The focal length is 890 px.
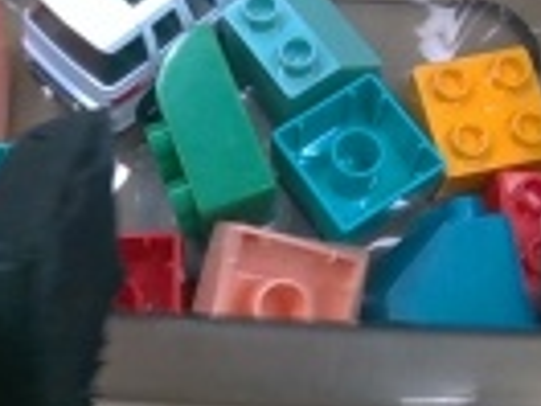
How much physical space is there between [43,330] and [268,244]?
0.134m

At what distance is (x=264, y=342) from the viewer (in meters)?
0.105

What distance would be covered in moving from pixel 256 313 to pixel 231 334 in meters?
0.098

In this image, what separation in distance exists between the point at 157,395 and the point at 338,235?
0.117 meters

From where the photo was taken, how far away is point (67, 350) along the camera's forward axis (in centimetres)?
8.2

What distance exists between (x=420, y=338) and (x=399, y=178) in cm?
12.2

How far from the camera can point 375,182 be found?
222 mm

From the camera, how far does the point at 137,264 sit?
21.5cm

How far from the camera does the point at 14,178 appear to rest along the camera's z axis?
89mm

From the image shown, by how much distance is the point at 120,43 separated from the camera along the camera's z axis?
0.711ft

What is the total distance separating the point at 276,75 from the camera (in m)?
0.222

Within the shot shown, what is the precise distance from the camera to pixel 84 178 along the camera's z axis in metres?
0.089

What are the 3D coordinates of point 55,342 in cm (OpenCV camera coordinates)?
(-1.9, 1.2, 7.8)

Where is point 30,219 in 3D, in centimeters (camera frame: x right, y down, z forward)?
(-2.2, 0.1, 8.0)

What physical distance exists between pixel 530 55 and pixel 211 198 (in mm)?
112

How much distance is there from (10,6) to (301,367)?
0.645 feet

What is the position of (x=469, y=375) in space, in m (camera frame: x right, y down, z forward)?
(0.023, 0.020, 0.104)

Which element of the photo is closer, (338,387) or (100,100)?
(338,387)

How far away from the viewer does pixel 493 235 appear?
212 millimetres

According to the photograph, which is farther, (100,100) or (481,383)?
(100,100)
